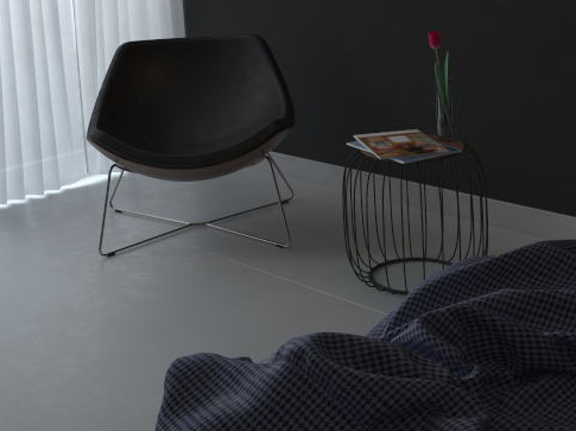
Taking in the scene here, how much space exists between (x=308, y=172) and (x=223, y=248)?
862 millimetres

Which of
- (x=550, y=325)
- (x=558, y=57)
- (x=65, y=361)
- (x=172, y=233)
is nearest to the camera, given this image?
(x=550, y=325)

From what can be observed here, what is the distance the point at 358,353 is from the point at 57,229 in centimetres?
281

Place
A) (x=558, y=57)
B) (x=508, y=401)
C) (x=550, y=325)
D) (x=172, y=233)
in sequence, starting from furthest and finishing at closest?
(x=172, y=233) → (x=558, y=57) → (x=550, y=325) → (x=508, y=401)

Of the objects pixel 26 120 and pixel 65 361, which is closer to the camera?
pixel 65 361

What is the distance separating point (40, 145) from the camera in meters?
4.51

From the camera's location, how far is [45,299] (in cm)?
346

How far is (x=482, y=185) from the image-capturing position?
13.0ft

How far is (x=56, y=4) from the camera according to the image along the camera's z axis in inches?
173

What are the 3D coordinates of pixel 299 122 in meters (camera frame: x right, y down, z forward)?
(0.05, -0.40, 4.57)

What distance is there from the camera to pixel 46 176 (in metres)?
4.61

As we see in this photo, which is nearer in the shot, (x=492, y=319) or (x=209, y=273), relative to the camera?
(x=492, y=319)

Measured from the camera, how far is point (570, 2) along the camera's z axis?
349 centimetres

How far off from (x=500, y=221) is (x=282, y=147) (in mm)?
1135

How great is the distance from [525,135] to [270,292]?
3.53 ft

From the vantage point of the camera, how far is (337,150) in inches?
175

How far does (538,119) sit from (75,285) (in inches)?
66.2

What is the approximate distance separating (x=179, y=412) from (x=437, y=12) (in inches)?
105

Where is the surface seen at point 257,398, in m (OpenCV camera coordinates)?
(-0.04, 0.24, 1.49)

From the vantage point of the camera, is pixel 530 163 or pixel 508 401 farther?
pixel 530 163

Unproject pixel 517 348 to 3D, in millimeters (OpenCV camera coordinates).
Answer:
(330, 187, 1619)

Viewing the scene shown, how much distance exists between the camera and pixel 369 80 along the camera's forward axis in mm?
4211

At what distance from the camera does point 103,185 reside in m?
4.70
